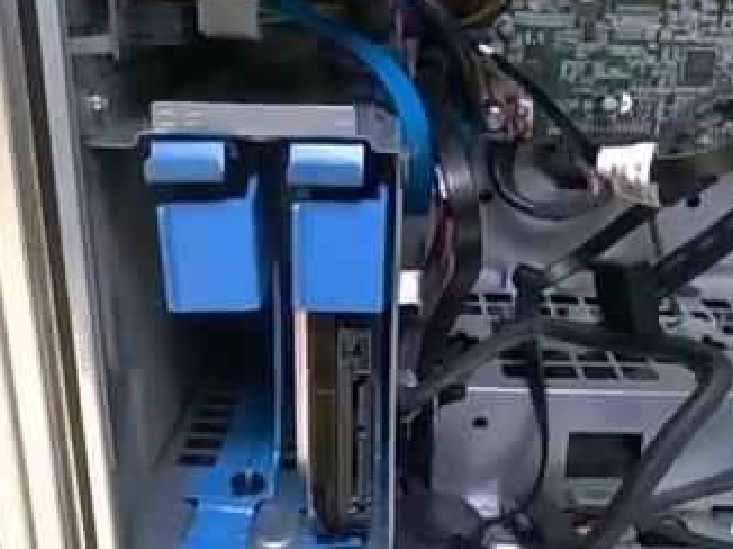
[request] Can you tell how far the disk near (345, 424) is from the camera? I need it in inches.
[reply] 8.8 in
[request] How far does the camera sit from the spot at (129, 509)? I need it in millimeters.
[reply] 236 mm
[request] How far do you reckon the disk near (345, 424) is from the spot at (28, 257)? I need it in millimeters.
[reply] 207 mm
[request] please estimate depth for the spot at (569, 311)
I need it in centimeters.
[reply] 33.4 cm
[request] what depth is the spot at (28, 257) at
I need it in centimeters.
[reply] 37.3 cm
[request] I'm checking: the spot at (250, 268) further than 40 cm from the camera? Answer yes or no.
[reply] no
